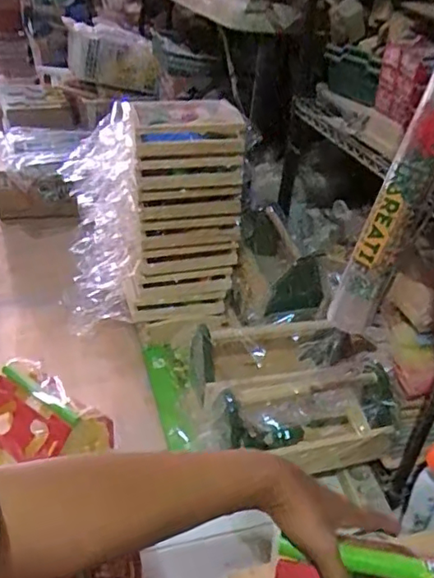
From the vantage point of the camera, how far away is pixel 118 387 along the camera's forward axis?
1327mm

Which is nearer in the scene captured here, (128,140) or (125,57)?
(128,140)

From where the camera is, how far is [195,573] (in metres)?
1.007

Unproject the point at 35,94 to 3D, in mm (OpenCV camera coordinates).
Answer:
(-708, -762, 2209)

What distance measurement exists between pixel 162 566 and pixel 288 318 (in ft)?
1.733

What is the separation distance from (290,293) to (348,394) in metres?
0.247

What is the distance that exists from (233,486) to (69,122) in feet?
6.656

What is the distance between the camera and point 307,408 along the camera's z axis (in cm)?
104.4

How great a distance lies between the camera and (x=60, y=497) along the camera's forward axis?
354 mm

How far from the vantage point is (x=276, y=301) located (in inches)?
47.54

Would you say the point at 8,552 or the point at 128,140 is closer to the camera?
the point at 8,552

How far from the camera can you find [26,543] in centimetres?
33.5

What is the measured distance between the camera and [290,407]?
104.0 cm

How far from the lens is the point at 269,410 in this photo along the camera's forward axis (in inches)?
40.51

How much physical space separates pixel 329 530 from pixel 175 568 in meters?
0.662

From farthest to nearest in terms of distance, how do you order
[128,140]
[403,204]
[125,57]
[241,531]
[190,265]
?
[125,57] > [190,265] > [128,140] > [241,531] > [403,204]

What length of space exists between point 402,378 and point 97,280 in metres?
0.727

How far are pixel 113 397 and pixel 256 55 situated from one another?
931 mm

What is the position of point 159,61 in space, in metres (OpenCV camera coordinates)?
(-0.192, -0.756, 1.888)

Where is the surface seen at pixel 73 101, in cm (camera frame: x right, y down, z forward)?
(-53.9, -70.6, 213.1)

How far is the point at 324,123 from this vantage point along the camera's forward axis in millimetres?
1205

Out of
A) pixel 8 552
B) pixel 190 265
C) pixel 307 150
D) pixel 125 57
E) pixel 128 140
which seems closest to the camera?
pixel 8 552

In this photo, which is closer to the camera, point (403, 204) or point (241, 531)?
point (403, 204)
